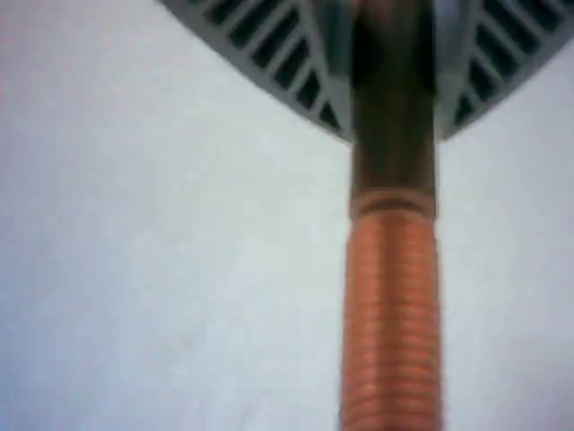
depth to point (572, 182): 188 millimeters
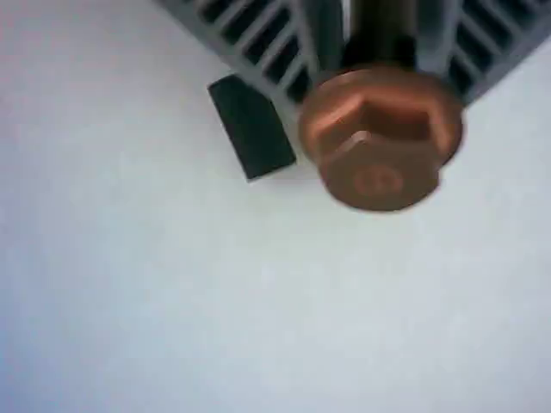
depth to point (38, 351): 235 millimeters
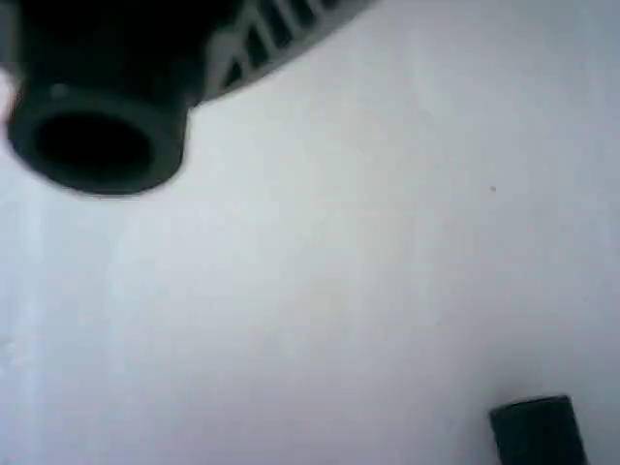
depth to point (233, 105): 215 millimeters
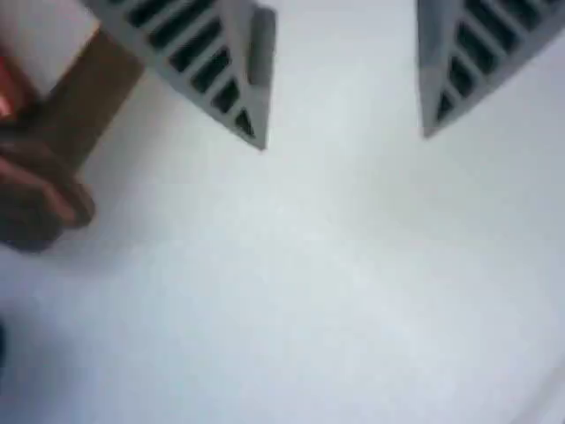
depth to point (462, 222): 155 millimeters
